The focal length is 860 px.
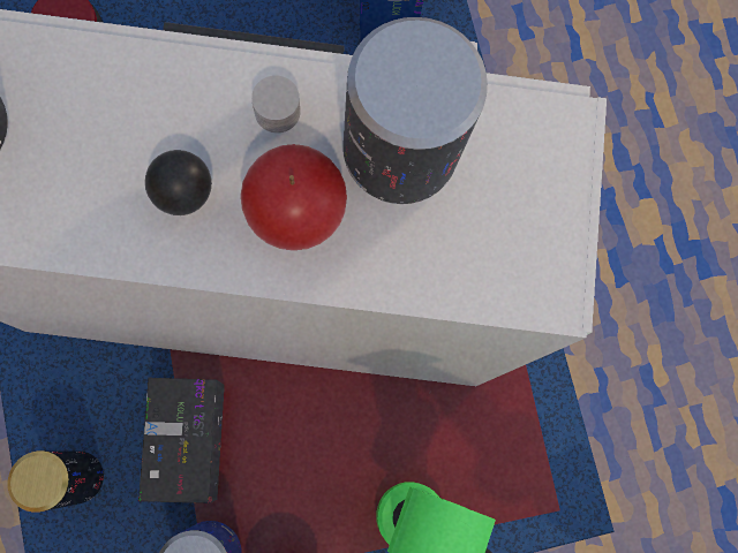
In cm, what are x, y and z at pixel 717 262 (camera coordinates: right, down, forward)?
(77.0, -3.2, 190.7)

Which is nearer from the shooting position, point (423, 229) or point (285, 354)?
point (423, 229)

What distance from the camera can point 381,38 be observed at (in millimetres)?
453

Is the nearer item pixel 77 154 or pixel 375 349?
pixel 77 154

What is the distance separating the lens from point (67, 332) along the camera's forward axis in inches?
34.49

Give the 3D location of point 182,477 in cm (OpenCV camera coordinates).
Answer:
(-17.9, 19.4, 83.1)

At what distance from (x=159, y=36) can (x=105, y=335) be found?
38.7 centimetres

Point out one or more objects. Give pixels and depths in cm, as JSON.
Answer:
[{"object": "box", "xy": [181, 440], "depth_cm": 83.8}, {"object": "can", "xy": [54, 479], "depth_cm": 76.3}, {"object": "ball", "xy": [178, 182], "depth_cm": 50.5}]

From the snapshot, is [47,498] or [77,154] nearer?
[77,154]

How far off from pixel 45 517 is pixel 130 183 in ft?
1.61

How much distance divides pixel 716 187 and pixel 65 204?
67.48 inches

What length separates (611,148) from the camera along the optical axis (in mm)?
1948

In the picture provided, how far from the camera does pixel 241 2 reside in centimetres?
100.9

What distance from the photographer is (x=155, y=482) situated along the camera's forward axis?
0.83 metres

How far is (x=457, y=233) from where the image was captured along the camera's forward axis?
0.55m

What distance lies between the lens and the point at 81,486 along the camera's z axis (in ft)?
2.66

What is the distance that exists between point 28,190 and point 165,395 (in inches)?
13.83

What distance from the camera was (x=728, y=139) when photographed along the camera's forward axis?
6.451 ft
